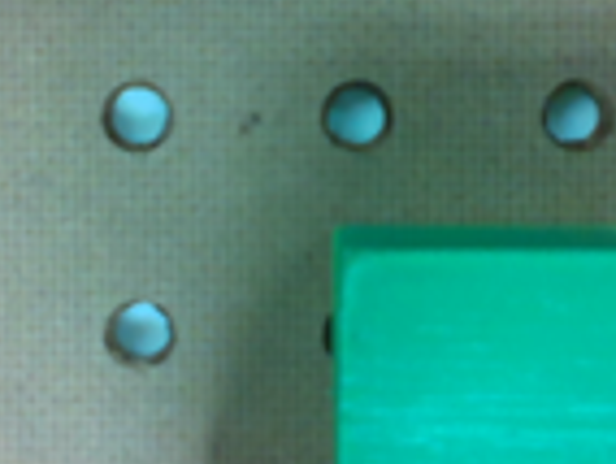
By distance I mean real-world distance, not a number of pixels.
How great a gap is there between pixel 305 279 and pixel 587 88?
3.9 cm

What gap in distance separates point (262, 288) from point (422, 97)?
2.9 cm

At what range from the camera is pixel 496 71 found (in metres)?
0.151

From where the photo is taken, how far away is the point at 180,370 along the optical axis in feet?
0.506

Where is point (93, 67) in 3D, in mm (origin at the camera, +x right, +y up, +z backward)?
(-25, 19, -151)

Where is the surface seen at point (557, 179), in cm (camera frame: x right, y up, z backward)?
(2.9, 0.6, -15.2)

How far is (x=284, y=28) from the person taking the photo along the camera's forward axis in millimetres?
151

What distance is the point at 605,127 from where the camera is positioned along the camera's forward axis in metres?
0.153

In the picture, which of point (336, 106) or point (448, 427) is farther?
point (336, 106)

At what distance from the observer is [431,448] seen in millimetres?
124

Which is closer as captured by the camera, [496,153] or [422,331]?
[422,331]

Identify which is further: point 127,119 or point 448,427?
point 127,119

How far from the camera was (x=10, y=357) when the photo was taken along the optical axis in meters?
0.154

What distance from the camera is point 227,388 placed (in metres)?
0.154

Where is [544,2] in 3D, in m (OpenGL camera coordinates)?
(0.027, 0.026, -0.150)

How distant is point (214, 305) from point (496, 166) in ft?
0.119

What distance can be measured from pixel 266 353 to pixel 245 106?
1.13 inches

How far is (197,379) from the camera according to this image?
0.154 meters

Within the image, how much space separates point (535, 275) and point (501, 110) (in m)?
0.035

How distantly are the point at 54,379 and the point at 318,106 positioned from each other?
4.4 cm

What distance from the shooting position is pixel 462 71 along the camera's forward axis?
151 mm
